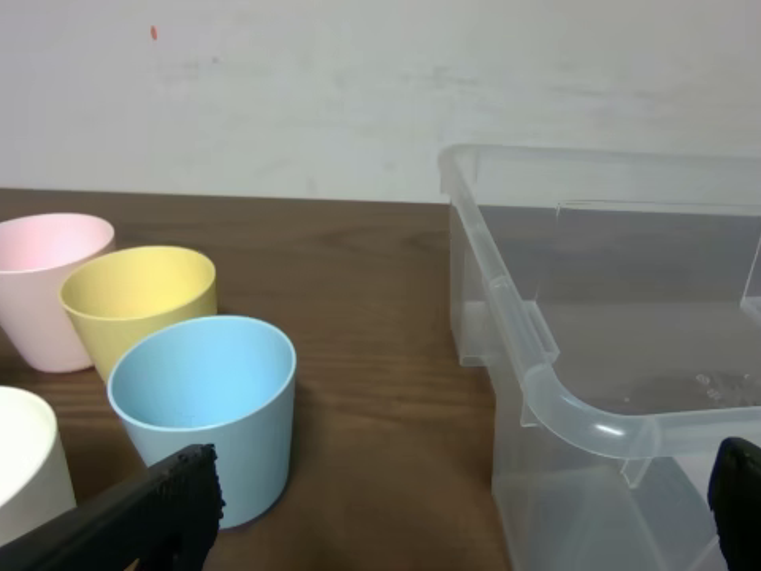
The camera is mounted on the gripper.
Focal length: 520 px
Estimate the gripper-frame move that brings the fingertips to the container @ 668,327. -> 7.0 in to the right, 5.9 in down and 11.9 in forward
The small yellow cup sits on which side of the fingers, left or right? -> left
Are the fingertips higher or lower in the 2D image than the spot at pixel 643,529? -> higher
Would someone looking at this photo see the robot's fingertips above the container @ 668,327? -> nope
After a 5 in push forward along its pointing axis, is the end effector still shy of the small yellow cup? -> yep
